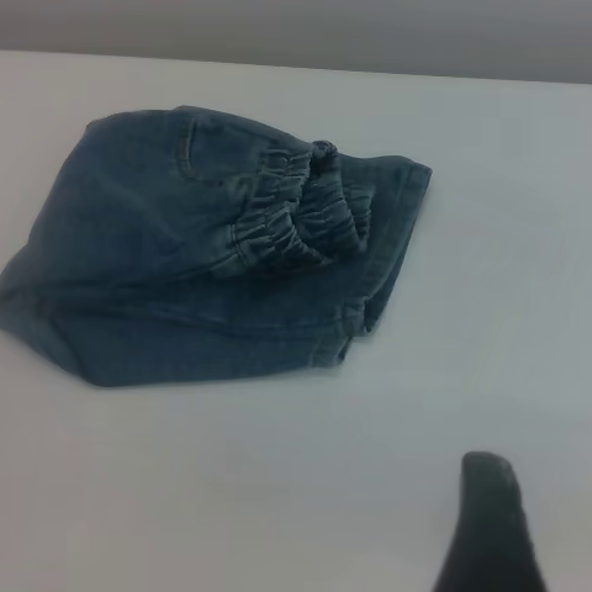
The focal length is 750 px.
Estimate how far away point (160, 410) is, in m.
0.505
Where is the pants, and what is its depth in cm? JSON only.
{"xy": [173, 284], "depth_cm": 55.4}
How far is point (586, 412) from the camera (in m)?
0.507
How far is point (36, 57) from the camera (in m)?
0.775
